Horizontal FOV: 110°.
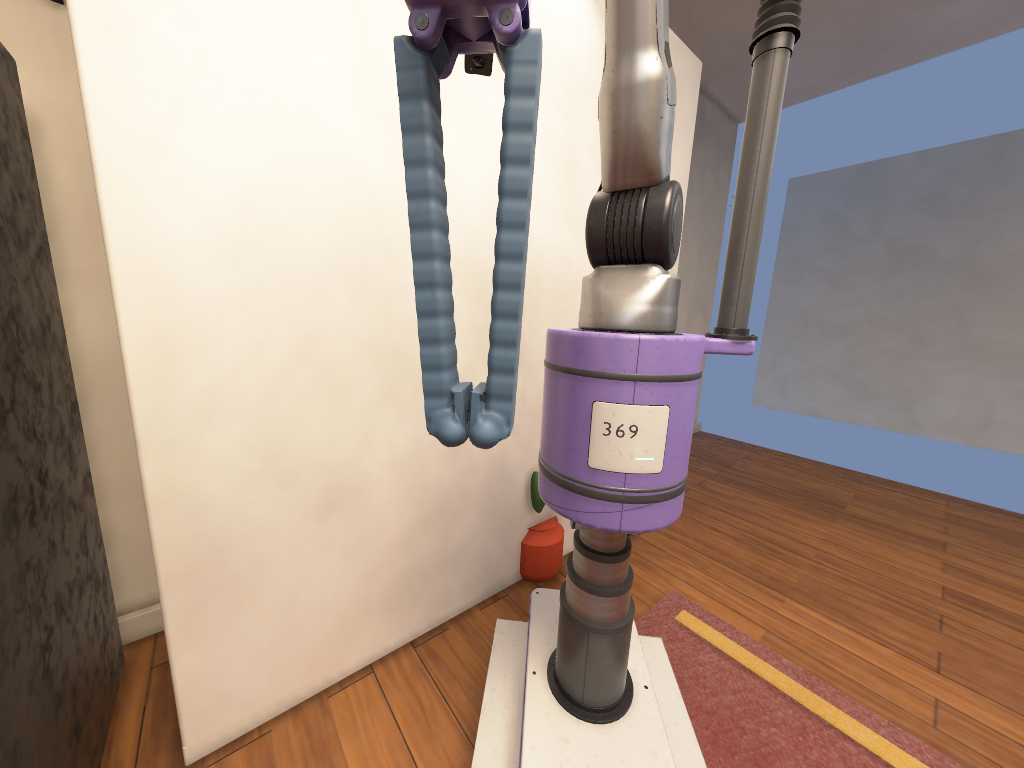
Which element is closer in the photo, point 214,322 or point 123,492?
point 214,322

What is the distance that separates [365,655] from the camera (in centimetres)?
111.1

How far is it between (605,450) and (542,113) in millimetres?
1156

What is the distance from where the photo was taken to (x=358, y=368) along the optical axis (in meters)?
0.955

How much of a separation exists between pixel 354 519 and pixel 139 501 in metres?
0.759

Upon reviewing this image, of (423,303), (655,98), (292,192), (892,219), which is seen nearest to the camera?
(423,303)

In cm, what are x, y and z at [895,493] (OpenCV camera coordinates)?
(261.2, 74.6, 247.9)

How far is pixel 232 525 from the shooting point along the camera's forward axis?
32.91 inches

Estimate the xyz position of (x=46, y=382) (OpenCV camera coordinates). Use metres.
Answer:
(-1.009, -0.003, 0.789)

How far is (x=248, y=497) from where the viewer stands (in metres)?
0.847

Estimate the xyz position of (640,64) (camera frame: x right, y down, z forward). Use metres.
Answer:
(0.175, -0.436, 0.496)

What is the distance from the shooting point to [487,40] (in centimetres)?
25.0

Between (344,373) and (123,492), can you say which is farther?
(123,492)

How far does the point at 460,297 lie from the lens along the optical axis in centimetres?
111.2

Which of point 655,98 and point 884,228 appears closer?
point 655,98

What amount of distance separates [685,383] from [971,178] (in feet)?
17.566

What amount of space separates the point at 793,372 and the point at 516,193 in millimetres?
5687

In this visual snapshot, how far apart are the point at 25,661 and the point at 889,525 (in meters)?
3.310

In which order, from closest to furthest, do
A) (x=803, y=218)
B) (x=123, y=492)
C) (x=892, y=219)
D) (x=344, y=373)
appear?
(x=344, y=373) < (x=123, y=492) < (x=892, y=219) < (x=803, y=218)

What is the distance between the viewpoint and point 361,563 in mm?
1052

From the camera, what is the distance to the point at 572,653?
774 millimetres

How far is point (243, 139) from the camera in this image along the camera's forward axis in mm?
737

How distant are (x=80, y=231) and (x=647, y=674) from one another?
1.867 m
